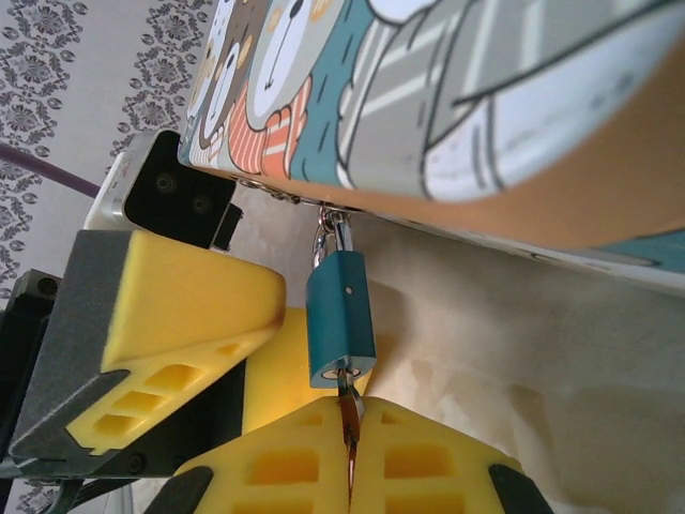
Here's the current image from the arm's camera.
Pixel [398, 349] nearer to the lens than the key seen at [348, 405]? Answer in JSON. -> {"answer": false}
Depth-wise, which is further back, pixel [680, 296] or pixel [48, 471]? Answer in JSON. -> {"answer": "pixel [48, 471]"}
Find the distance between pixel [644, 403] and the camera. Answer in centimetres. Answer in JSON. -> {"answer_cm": 7.8}
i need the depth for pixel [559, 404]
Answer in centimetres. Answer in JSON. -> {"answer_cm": 9.1}
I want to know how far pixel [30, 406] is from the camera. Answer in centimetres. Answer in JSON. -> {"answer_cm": 9.4}
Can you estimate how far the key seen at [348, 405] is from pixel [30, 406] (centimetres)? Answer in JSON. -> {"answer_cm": 7.2}
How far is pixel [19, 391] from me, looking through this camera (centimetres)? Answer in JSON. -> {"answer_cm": 11.9}
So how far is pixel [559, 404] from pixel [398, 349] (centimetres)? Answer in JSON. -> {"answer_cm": 5.6}
